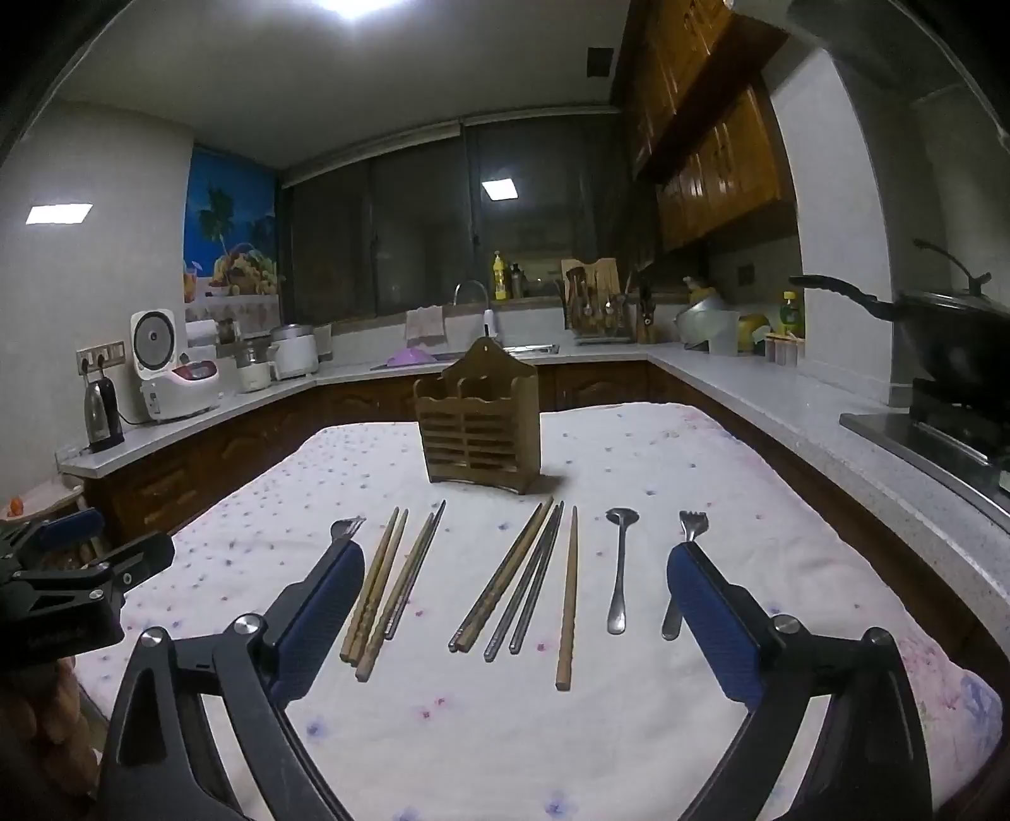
Quick one: depth of the white floral cloth at pixel (x=447, y=736)?
A: 11 centimetres
B: 16 centimetres
=> B
Tell me if the wooden slatted utensil holder at pixel (x=478, y=414) is wider than 33 centimetres.
A: Yes
B: No
=> B
Estimate the real-world distance between the metal fork at pixel (x=695, y=523) and the white floral cloth at pixel (x=447, y=736).
A: 16 centimetres
B: 29 centimetres
=> B
